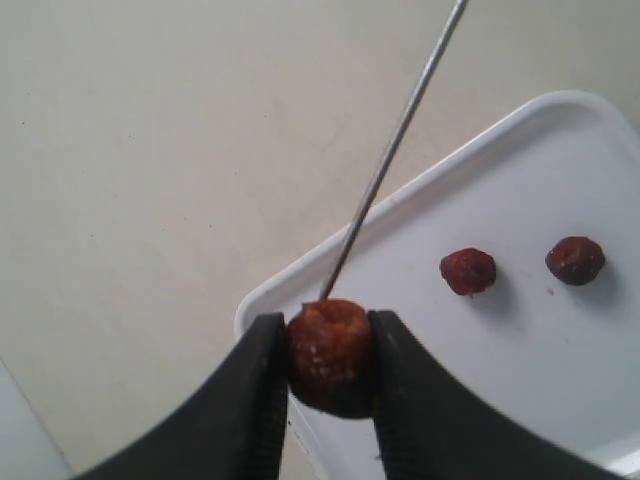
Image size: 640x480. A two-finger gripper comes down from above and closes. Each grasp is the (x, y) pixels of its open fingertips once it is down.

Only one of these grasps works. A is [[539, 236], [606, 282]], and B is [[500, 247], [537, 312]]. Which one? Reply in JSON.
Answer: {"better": "A", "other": "misses"}

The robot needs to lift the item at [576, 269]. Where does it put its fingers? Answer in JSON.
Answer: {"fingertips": [[527, 276], [623, 238]]}

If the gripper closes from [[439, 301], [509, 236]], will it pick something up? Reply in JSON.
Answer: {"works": true}

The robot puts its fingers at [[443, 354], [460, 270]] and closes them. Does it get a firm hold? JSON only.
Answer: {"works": false, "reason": "finger_hits_object"}

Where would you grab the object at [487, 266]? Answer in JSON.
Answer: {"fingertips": [[426, 250], [516, 286]]}

